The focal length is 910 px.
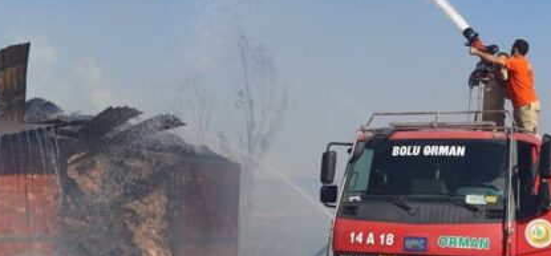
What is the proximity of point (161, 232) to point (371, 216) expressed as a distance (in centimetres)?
1082

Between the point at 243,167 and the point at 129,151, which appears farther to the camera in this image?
the point at 243,167

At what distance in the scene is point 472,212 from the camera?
942 centimetres

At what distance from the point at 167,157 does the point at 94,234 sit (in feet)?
9.30

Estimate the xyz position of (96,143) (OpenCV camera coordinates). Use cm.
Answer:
(-345, 31, 1734)

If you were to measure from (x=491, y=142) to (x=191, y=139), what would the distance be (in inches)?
1247

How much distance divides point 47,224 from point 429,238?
381 inches

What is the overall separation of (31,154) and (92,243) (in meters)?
2.31

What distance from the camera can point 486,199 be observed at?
9.48m

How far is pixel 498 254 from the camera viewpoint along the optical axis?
915 centimetres

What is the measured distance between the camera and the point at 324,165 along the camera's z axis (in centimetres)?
1026

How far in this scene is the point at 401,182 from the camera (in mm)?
9912

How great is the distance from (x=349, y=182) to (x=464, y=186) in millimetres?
1213

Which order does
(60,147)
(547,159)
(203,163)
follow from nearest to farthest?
(547,159), (60,147), (203,163)

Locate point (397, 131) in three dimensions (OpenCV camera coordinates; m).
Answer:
(1.37, 0.04, 10.41)

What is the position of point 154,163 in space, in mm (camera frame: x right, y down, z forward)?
(-2627, 782, 19657)

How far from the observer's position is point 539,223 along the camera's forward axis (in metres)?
9.37

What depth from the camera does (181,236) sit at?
20.6 m

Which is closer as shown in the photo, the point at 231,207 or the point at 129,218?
the point at 129,218

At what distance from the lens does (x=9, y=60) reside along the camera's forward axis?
52.1 ft

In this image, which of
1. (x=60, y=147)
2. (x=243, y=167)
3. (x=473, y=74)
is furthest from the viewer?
(x=243, y=167)

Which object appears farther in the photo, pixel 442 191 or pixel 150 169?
pixel 150 169

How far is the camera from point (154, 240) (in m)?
19.5
